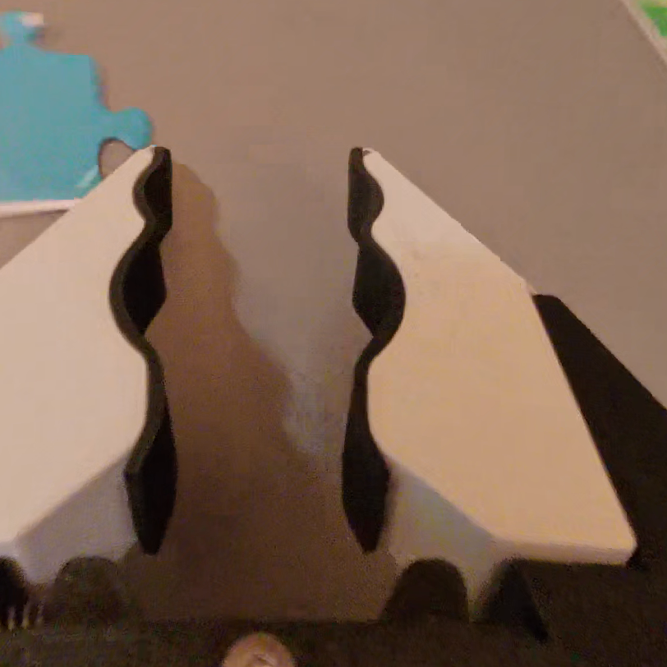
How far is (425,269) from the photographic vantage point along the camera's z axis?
10.1cm

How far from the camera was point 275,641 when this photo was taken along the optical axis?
5.7 cm

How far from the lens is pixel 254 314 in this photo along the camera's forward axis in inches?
6.30

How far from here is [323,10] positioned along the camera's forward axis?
0.185 meters

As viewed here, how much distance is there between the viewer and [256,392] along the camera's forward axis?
0.157 m

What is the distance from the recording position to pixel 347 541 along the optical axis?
6.41 inches

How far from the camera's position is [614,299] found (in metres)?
0.222

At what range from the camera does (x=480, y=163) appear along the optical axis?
205 millimetres

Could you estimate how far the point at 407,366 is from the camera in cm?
8.5
